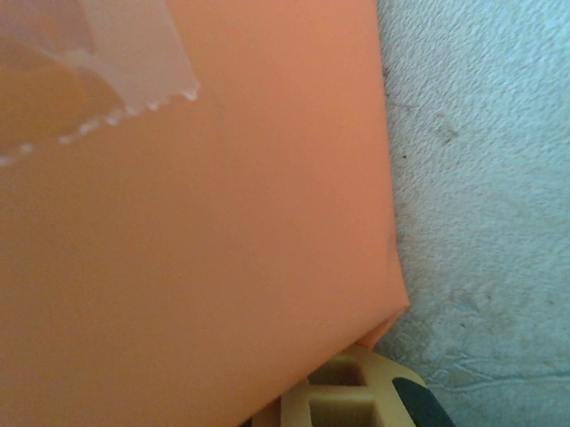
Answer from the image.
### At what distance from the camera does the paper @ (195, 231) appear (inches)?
1.8 inches

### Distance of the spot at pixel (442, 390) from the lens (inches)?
2.7 inches

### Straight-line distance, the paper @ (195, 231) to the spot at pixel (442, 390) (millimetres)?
58 millimetres

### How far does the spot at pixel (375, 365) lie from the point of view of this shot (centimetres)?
6.8 centimetres

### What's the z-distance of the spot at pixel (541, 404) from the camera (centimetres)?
5.7 centimetres

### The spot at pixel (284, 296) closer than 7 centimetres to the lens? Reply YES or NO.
YES

